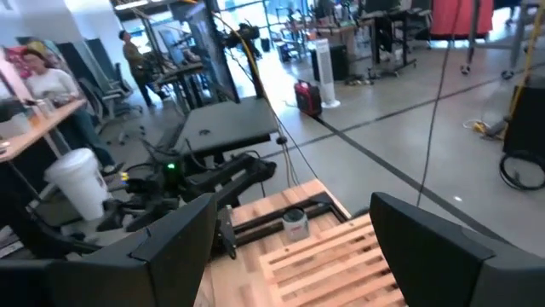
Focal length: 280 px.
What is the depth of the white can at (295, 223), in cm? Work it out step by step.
Actual span ≈ 5.7 cm
Edge pixels: (283, 227), (307, 221)
Span in the image = √((307 - 283)² + (227 - 221)²) = 25 px
Depth = focal length · actual span / span in the image = 280 · 5.7 / 25 = 63.8 cm
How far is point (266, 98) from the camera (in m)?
1.479
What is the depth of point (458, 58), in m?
4.528
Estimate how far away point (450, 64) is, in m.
4.346
